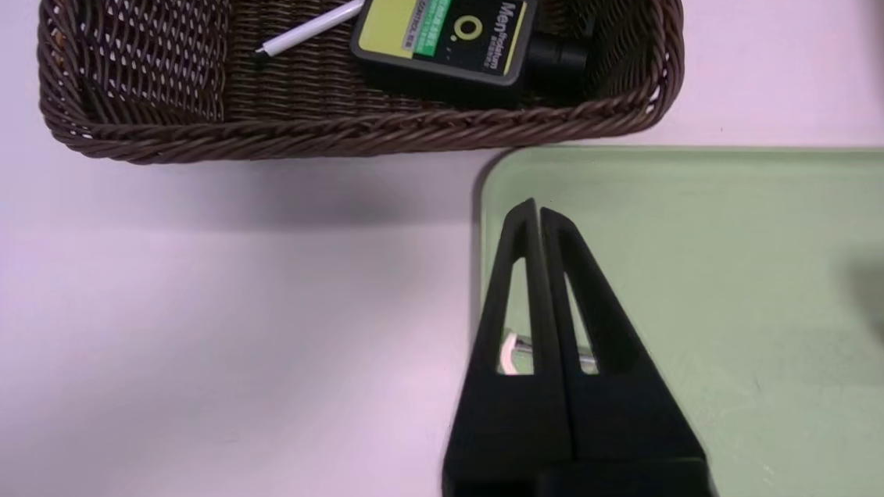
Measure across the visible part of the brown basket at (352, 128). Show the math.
True size ≈ 29.8 cm
Edges: (37, 58), (684, 58)
Apparent size = 684 - 37 = 647 px
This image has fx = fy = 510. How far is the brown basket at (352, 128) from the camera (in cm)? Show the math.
Depth = focal length × true size / apparent size = 510 × 29.8 / 647 = 23.5 cm
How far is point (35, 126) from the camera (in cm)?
34.3
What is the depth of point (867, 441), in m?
0.27
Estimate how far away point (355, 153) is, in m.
0.23
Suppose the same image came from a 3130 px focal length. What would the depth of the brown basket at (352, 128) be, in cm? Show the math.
Depth = focal length × true size / apparent size = 3130 × 29.8 / 647 = 144.2 cm
